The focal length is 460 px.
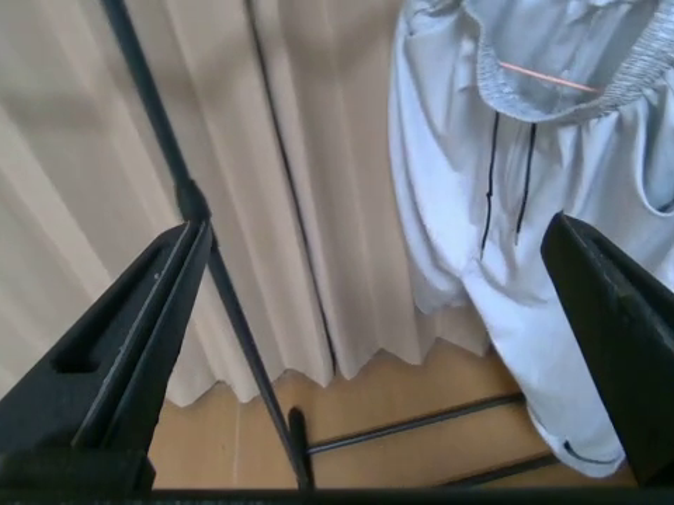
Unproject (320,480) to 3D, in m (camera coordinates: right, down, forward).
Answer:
(-0.039, 0.519, 1.035)

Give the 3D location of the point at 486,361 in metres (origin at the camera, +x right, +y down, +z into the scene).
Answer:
(0.387, 0.283, 1.187)

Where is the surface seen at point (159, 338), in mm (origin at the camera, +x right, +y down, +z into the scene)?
(-44, 21, 113)

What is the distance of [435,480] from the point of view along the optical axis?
1012mm

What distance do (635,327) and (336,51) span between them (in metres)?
0.54

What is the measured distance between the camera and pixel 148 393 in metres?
0.11

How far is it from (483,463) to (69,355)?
3.595ft

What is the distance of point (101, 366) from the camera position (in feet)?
0.33

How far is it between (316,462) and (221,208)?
66.7cm

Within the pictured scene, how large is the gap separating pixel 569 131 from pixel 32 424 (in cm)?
43.9

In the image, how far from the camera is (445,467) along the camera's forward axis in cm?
102.4

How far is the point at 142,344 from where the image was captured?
10.6cm

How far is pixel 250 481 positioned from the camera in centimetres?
105.1

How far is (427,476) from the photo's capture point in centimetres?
101.8

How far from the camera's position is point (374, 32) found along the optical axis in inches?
21.93

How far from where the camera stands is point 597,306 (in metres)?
0.12
